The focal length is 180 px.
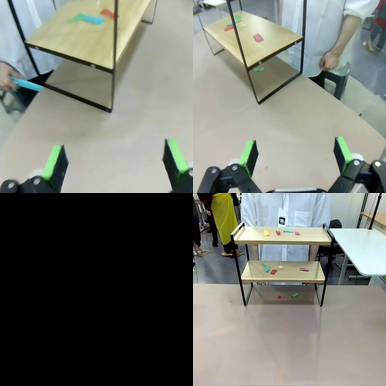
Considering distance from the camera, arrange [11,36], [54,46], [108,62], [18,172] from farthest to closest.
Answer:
[11,36] → [18,172] → [54,46] → [108,62]

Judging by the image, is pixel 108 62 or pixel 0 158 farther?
pixel 0 158

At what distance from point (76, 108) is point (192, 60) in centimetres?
39.1

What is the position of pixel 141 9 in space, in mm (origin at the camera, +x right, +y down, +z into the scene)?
(107, -211, 394)

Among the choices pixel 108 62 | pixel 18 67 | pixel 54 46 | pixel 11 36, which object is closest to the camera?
pixel 108 62

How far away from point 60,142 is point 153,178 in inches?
8.80

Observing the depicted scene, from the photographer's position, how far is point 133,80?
1.580ft

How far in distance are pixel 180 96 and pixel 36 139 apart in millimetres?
385

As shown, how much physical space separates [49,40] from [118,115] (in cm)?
23.5

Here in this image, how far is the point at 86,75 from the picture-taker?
19.68 inches

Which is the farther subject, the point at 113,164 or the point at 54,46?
the point at 113,164

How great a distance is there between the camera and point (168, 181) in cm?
33.9

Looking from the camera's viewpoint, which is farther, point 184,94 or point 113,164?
point 184,94

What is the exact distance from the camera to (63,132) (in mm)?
413

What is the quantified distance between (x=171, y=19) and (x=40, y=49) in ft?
1.802

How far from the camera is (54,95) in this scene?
18.45 inches

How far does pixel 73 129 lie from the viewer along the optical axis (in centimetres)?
41.7

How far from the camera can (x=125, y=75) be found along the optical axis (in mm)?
494

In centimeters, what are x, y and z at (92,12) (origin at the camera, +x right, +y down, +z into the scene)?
(-1.2, -19.6, 39.2)

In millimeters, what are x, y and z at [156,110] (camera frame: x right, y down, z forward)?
(150, 34, 433)

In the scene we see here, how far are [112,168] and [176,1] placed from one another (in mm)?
782

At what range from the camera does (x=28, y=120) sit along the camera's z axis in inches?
17.03

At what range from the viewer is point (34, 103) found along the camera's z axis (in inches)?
18.03
